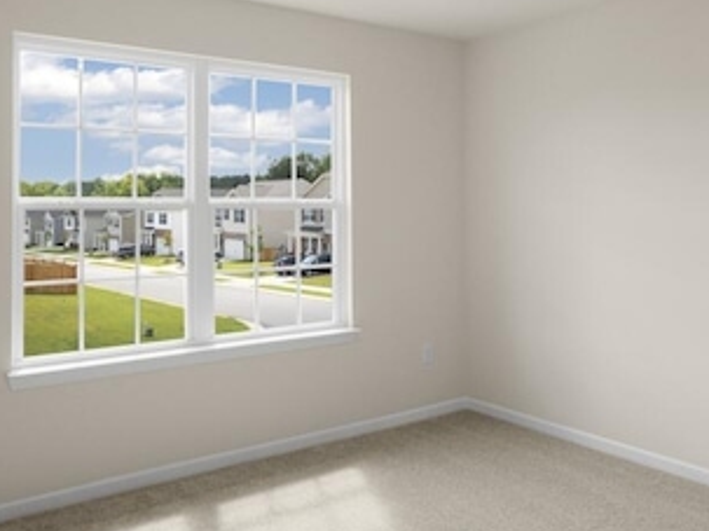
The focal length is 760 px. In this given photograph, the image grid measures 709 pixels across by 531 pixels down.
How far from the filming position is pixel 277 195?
4405 mm

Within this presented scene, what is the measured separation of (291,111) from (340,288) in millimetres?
1095

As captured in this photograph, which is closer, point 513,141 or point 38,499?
point 38,499

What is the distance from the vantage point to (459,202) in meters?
5.05

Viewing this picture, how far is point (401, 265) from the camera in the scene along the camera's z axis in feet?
15.6

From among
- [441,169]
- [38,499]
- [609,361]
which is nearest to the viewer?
[38,499]

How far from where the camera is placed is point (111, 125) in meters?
3.77

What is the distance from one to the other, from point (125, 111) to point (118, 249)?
2.26 feet

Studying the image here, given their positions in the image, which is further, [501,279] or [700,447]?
[501,279]

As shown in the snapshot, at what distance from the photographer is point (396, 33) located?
4641 mm

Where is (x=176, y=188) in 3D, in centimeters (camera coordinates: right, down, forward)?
(-93, -41, 402)

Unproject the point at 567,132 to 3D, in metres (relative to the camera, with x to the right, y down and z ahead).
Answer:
(1.24, -0.77, 4.33)

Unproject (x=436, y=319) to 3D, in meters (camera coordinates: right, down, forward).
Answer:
(0.54, 0.35, 4.95)

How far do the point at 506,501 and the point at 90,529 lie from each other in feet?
6.04

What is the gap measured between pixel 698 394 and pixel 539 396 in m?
1.05

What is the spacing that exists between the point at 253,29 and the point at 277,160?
0.74 m

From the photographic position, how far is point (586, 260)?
427 centimetres

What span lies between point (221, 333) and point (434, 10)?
2.14m

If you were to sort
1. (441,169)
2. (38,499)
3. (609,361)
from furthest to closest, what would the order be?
(441,169) → (609,361) → (38,499)

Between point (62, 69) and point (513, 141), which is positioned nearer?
point (62, 69)

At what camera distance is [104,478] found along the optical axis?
3.68m

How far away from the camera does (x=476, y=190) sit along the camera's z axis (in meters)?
4.95

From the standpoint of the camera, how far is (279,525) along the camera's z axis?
334 centimetres
